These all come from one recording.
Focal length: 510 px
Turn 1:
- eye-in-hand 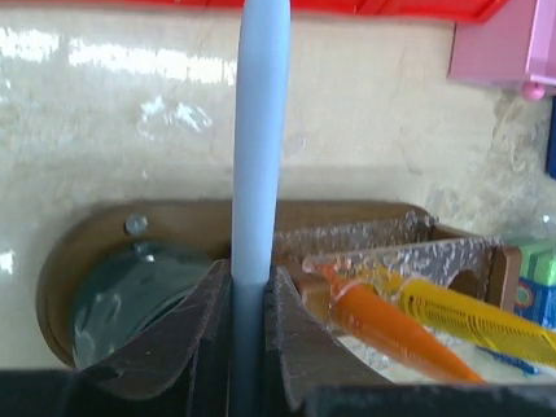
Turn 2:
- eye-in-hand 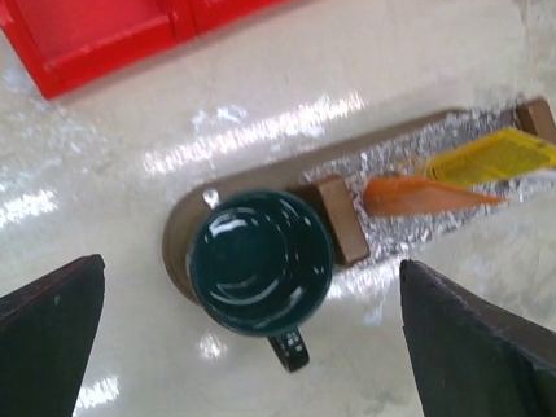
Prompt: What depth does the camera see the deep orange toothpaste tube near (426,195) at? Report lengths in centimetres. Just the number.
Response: 27.1

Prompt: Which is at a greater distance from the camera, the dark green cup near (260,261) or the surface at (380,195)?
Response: dark green cup near (260,261)

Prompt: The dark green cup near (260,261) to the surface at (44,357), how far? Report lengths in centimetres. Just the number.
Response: 27.2

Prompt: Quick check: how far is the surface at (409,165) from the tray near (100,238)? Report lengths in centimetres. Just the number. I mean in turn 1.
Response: 26.4

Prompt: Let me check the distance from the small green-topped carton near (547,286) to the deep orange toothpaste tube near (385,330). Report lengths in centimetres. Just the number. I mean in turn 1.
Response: 29.4

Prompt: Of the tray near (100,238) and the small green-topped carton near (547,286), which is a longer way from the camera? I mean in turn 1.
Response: small green-topped carton

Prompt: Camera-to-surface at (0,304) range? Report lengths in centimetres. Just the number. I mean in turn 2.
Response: 10.2

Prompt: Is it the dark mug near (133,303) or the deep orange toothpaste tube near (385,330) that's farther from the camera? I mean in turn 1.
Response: deep orange toothpaste tube

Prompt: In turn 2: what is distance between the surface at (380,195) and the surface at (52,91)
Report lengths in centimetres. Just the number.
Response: 23.7

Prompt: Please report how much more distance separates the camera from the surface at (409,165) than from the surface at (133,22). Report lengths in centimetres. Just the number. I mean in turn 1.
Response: 14.8

